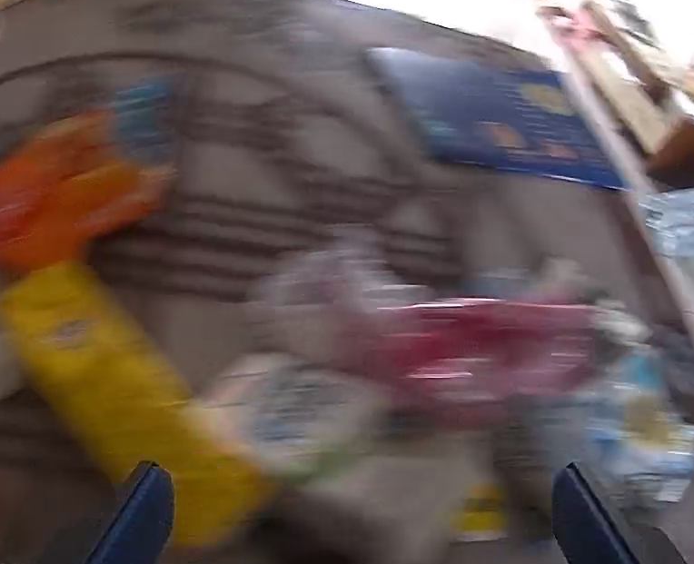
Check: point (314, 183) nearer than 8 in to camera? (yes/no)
No.

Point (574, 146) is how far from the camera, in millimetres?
I'd estimate 539 mm.

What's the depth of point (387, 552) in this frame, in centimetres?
Estimated at 16.1 cm.

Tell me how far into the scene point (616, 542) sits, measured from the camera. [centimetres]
8.0 cm.

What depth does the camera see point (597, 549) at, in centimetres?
8.4 cm.

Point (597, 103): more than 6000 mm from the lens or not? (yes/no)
No.

